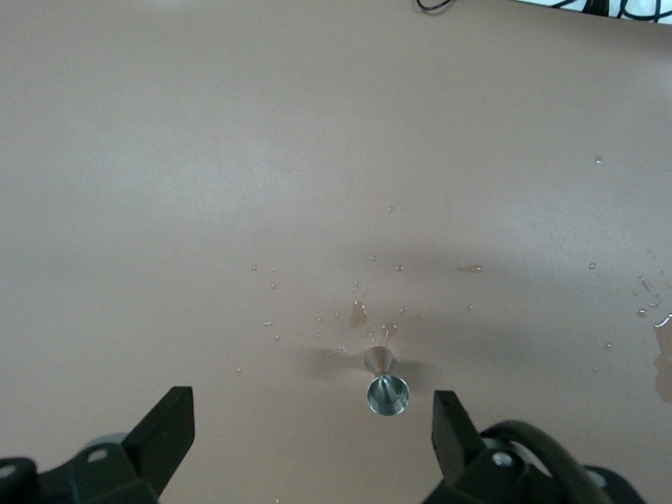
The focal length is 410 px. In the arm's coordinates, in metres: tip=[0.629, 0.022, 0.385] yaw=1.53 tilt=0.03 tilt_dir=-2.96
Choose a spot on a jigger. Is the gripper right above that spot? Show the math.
Jigger: pixel (386, 386)
Where the gripper would land: (334, 285)
Gap right in the image ≈ 0.060 m
Gap up in the image ≈ -0.108 m
Image right, in the arm's axes = (cos(yaw), sin(yaw)) = (cos(1.53), sin(1.53)) = (0.041, 0.999)
Image up, in the arm's axes = (-sin(yaw), cos(yaw)) = (-0.999, 0.041)
Move = gap right * image right + gap up * image up = 0.060 * (0.041, 0.999) + (-0.108) * (-0.999, 0.041) = (0.110, 0.056) m
Target = tip + move = (0.629, 0.022) + (0.110, 0.056) = (0.739, 0.078) m
Length of the move = sqrt(0.110^2 + 0.056^2) = 0.123 m
Lined up (within 0.02 m)? 0.123 >= 0.02, so no
